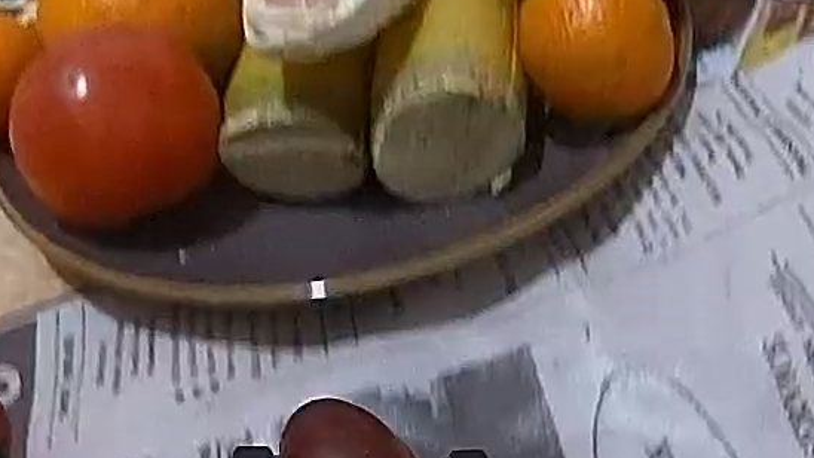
With the gripper opened to 22mm, will the red tomato @ (116,115) fit between the fingers? Return a boolean.
=> false
What's the depth of the red tomato @ (116,115) in this frame? Measure in millimetres. Digits only.
=> 188
Could you work out the distance between the red tomato @ (116,115) and the plate @ (223,249)? Measure in millimetres. Digits only.
=> 41
